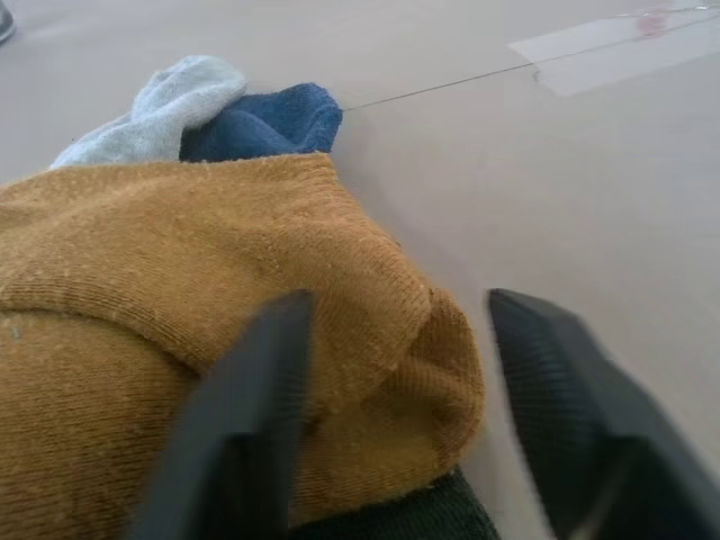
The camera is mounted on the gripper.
**Quick one: the blue sock seen at (271,123) or the mustard sock seen at (226,259), which is farther out from the camera?**
Comparing how far the mustard sock seen at (226,259) and the blue sock seen at (271,123) are from the camera, the farther is the blue sock.

**Quick one: the pale grey sock seen at (170,107) or the spot at pixel (452,381), which is farther out from the camera?**
Comparing how far the spot at pixel (452,381) and the pale grey sock seen at (170,107) are from the camera, the farther is the pale grey sock seen at (170,107).

**Quick one: the spot at pixel (471,126) or the spot at pixel (713,244), which is farther out from the camera?**
Comparing how far the spot at pixel (713,244) and the spot at pixel (471,126) are from the camera, the farther is the spot at pixel (471,126).

**Quick one: the spot at pixel (494,147) or the spot at pixel (410,302), which is farther out from the camera?**
Comparing how far the spot at pixel (410,302) and the spot at pixel (494,147) are from the camera, the farther is the spot at pixel (494,147).

**Quick one: the spot at pixel (415,336) or the spot at pixel (262,224), which is farther out from the camera?**
Comparing how far the spot at pixel (262,224) and the spot at pixel (415,336) are from the camera, the farther is the spot at pixel (262,224).

